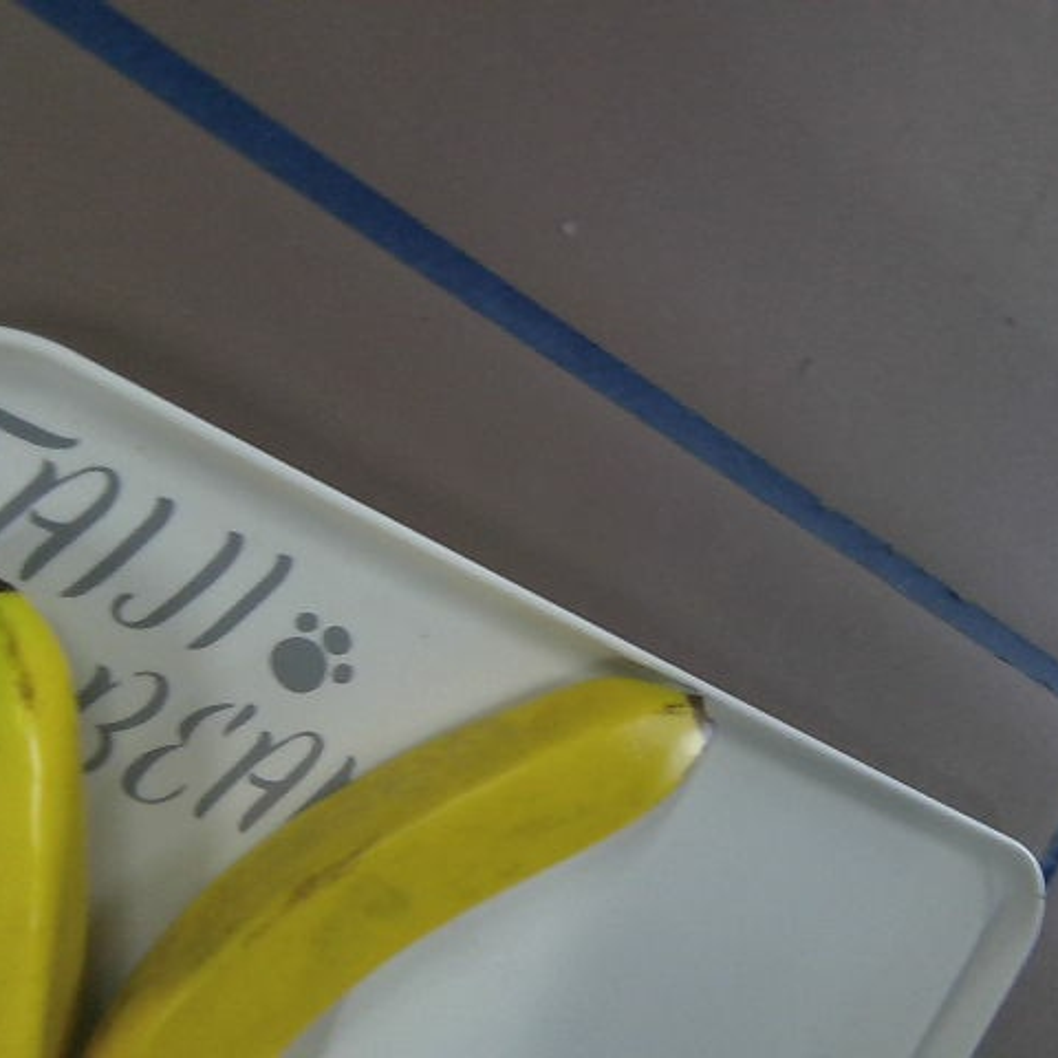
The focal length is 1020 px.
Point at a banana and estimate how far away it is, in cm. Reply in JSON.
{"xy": [499, 799], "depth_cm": 23.6}
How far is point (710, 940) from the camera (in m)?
0.311
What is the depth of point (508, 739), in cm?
24.7
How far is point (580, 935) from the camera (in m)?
0.292
